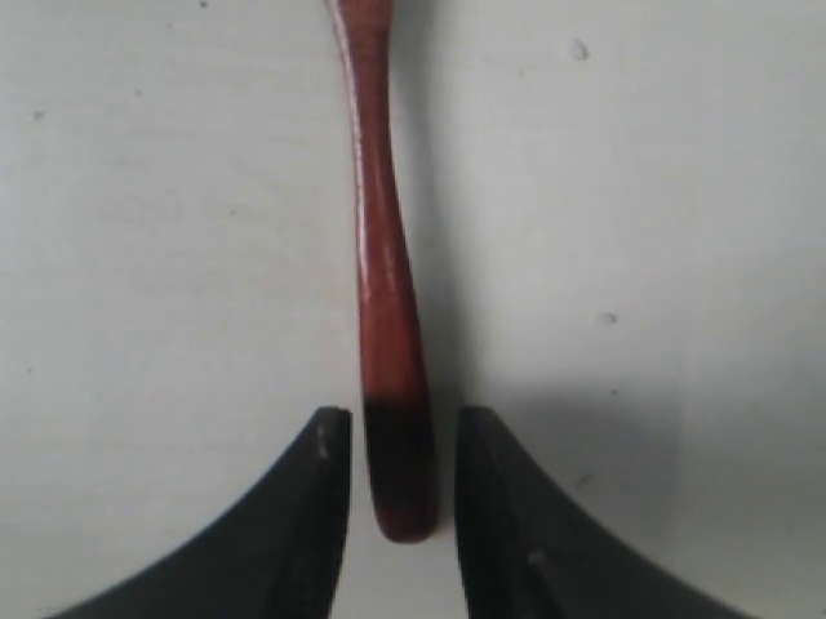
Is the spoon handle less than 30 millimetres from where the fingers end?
Yes.
